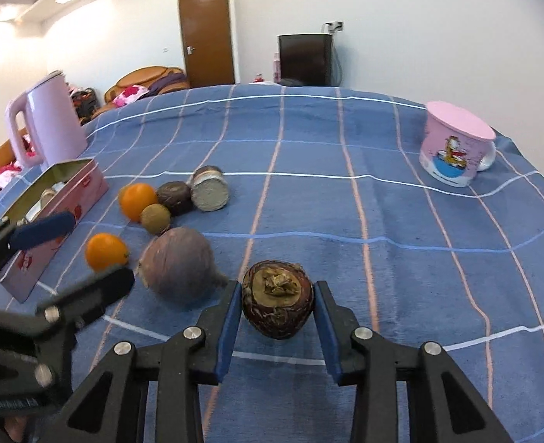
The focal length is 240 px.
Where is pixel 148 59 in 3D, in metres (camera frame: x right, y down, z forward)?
(-2.062, -2.702, 2.902)

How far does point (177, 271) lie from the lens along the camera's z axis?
12.7 cm

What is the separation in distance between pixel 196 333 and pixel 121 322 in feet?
0.34

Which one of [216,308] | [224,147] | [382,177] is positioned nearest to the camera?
[216,308]

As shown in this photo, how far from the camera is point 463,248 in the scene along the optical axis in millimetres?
164

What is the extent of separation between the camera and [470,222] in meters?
0.19

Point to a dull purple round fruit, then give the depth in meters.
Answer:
[179, 265], 0.128 meters

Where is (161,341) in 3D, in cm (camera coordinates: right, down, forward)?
(-7.1, 7.5, 12.6)

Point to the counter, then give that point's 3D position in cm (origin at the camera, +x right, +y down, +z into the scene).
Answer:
(388, 206), at (10.9, -1.4, 20.5)

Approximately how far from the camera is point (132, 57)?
2.74 meters

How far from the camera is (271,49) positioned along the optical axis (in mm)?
2208

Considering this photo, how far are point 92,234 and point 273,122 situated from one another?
0.943 feet

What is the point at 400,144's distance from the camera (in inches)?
11.99

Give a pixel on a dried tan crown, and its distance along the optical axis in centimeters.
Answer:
(276, 299), 10.5 centimeters

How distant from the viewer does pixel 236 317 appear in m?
0.10

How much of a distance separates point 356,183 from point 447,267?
12.4 centimetres

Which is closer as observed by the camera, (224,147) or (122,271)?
(122,271)

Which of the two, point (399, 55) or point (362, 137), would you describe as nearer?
point (362, 137)

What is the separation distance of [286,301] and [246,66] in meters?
4.05

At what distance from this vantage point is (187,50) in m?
3.09
